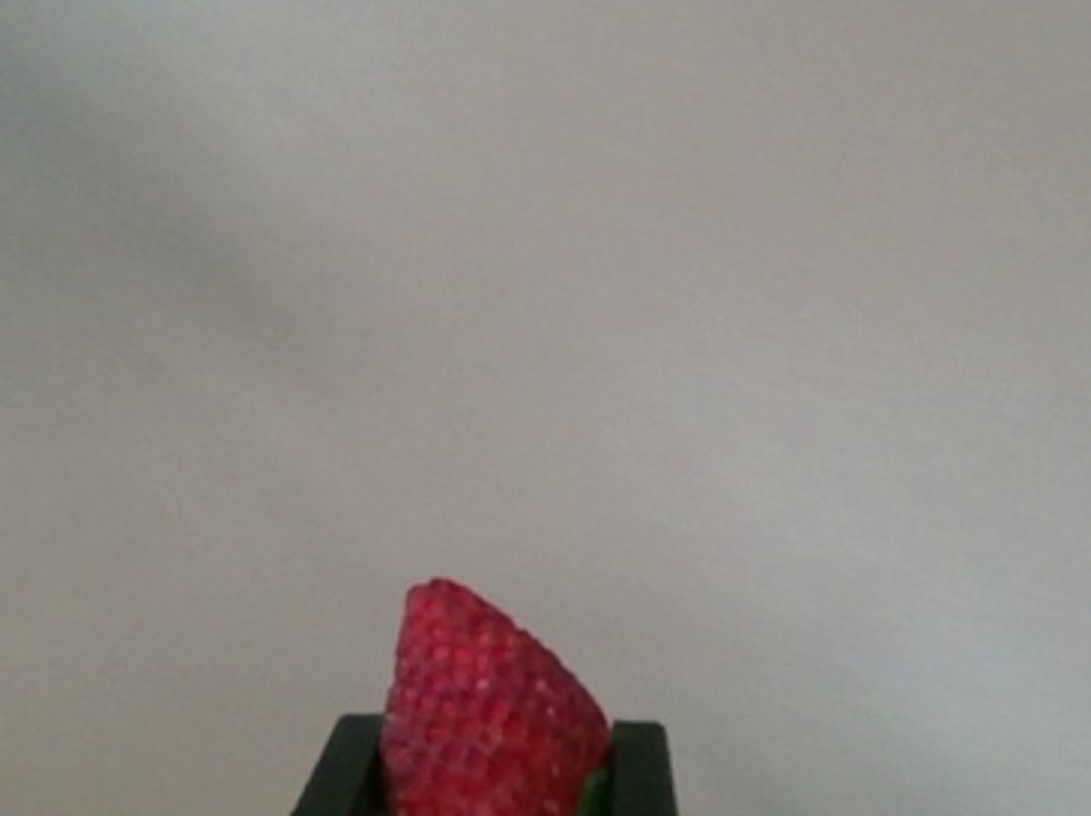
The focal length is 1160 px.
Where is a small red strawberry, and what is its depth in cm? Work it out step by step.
Position in the image: (485, 733)
Edges: (384, 736), (608, 736)
Size in pixels = 608 − 384 = 224 px
Actual size ≈ 3.0 cm
Depth = focal length × actual size ÷ size in pixels = 1160 × 3.0 ÷ 224 = 15.5 cm
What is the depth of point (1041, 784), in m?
0.366
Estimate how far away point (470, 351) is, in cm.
33.6
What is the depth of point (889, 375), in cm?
34.5
